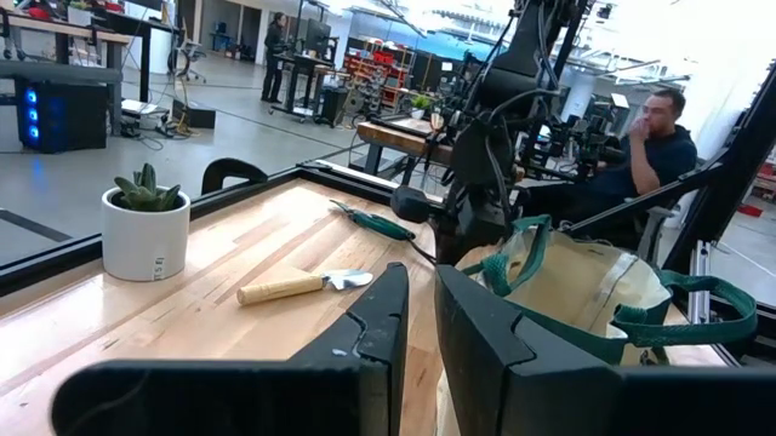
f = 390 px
Q: Should a centred tool travel away from or towards the right side of the frame to grab the wooden handle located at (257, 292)?
A. away from
B. towards
A: A
Q: With the camera's leftward direction counted as positive, is the sideways correction the gripper needs to line up with the wooden handle positive or negative?
A. positive
B. negative
A: A
Q: Compared with the right side of the image, does the left side show less or more of the white pot located at (143, 235)?
A. more
B. less
A: A
